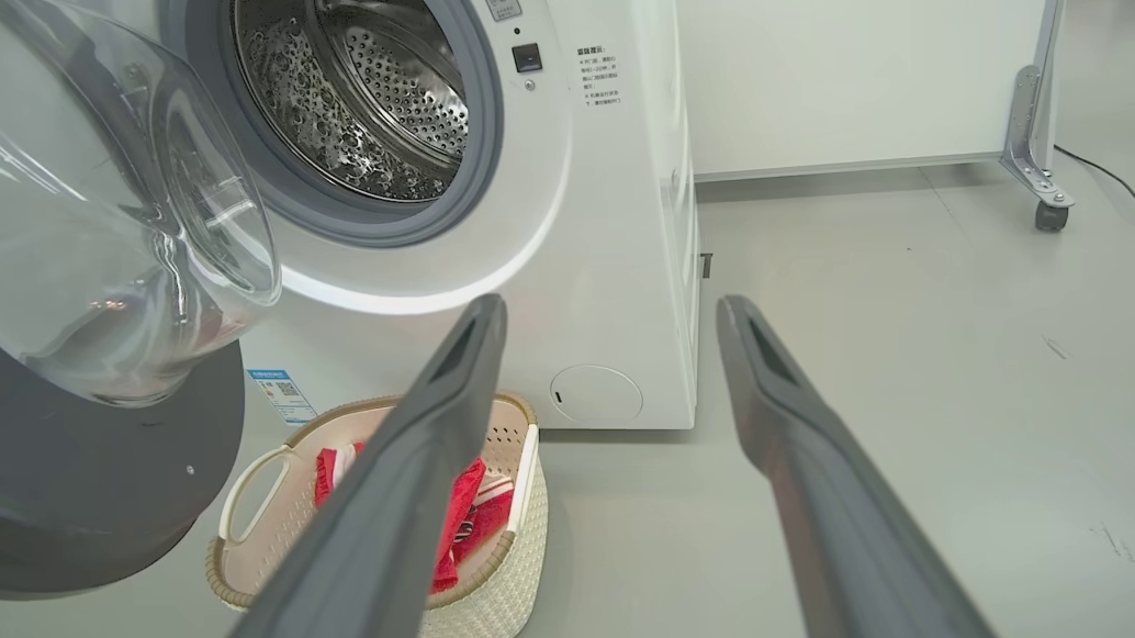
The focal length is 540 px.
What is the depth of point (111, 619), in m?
0.536
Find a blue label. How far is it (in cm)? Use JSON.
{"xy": [276, 395], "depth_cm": 69.1}
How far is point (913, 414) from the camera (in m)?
0.558
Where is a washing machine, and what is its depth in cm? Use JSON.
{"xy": [614, 230], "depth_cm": 45.8}
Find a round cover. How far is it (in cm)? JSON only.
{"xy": [596, 393], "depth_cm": 57.0}
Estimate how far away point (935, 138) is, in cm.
88.0
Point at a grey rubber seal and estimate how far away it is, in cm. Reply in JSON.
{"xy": [480, 88], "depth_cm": 41.9}
